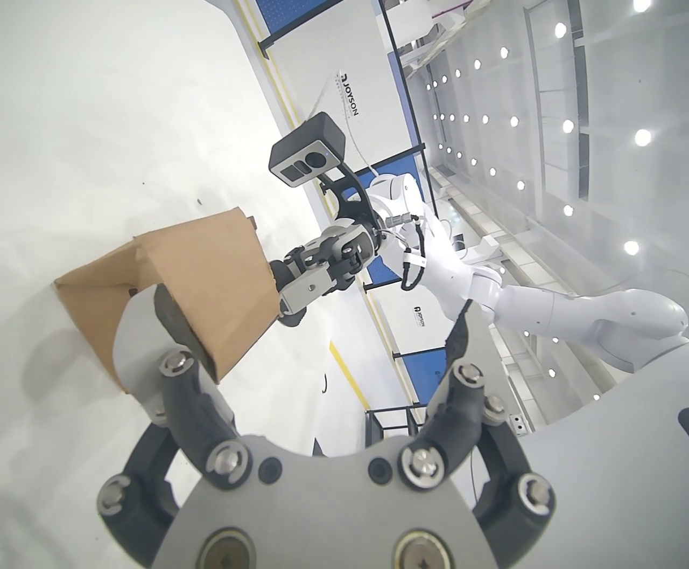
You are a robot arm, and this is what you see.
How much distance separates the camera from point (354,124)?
2.49 metres, roughly.
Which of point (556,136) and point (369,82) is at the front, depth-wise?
Point (369,82) is in front.
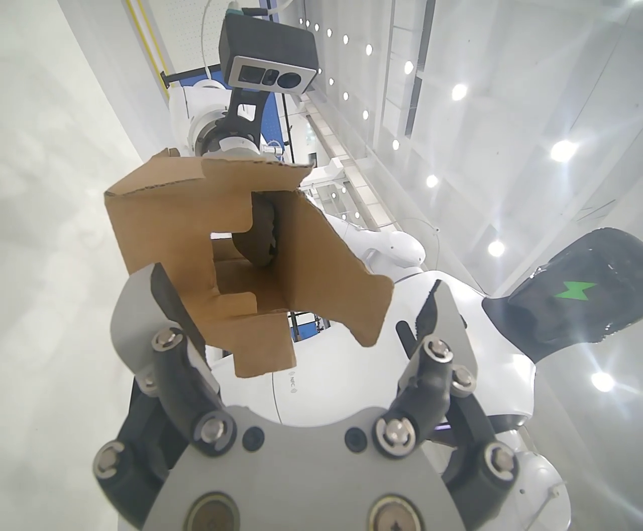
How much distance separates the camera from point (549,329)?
0.39 metres, roughly.
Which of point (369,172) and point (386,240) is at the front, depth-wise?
Point (386,240) is in front.
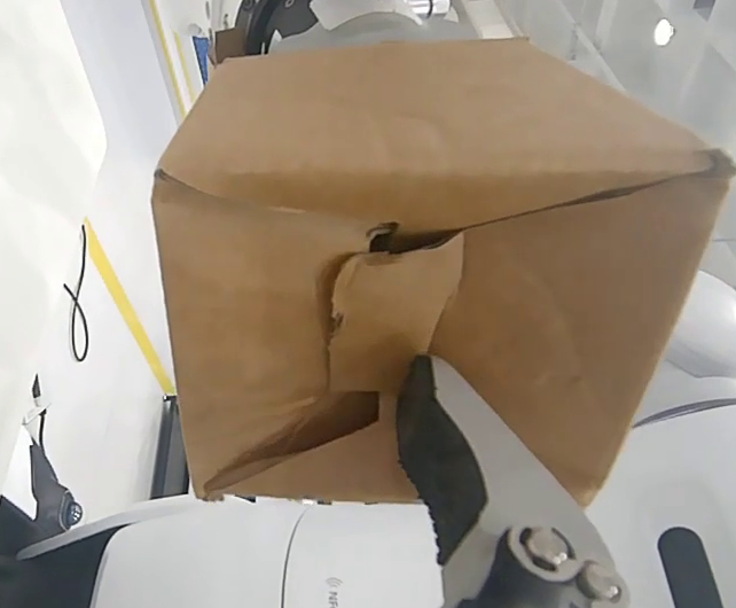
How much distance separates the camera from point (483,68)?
0.12 metres, roughly.
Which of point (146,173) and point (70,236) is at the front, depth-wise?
Point (70,236) is in front.
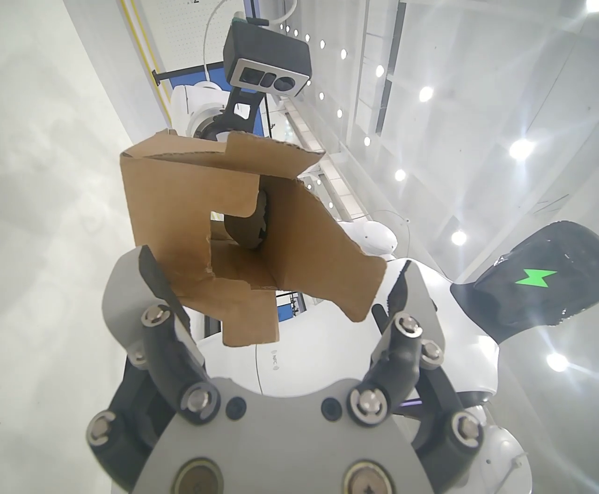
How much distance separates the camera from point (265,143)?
0.09 metres, roughly.
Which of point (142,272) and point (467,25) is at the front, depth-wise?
Point (142,272) is in front.
